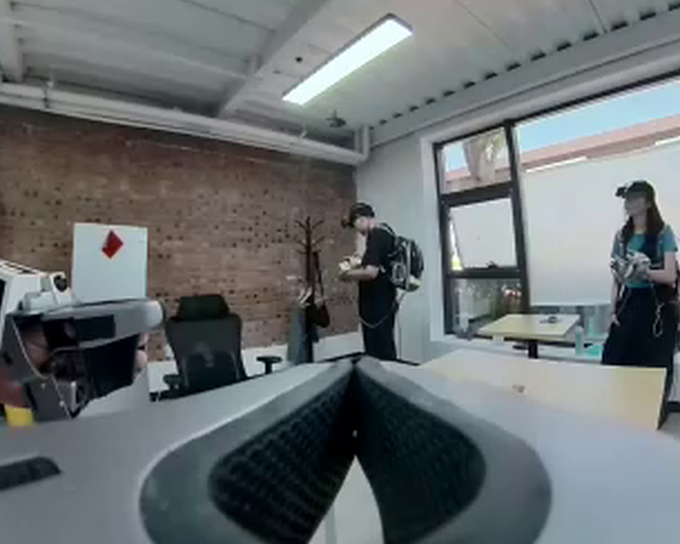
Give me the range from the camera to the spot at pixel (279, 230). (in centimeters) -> 366.1 cm
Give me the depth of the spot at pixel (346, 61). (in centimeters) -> 182.6 cm
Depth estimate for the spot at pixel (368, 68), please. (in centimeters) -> 251.0 cm
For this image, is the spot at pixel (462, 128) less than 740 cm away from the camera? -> yes
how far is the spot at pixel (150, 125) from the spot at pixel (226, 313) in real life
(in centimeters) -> 178.2 cm
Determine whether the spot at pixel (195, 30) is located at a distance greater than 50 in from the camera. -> yes
